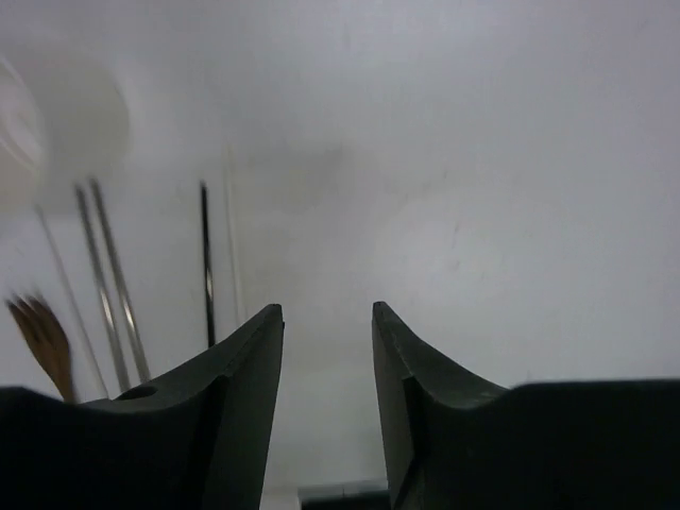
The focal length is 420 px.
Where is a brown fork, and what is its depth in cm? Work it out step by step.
Position in the image: (43, 329)
Edge pixels: (23, 298), (75, 391)
Span in the image = sqrt((75 - 23)^2 + (391 - 298)^2) = 107 px
Actual span ≈ 7.2 cm
Depth = focal length * actual span / span in the image = 420 * 7.2 / 107 = 28.3 cm
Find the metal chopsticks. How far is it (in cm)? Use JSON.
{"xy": [102, 278], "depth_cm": 25.8}
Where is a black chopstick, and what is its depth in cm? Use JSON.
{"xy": [207, 266], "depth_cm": 26.0}
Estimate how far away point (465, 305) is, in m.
0.28
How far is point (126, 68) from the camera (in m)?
0.22
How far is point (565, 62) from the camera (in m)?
0.23
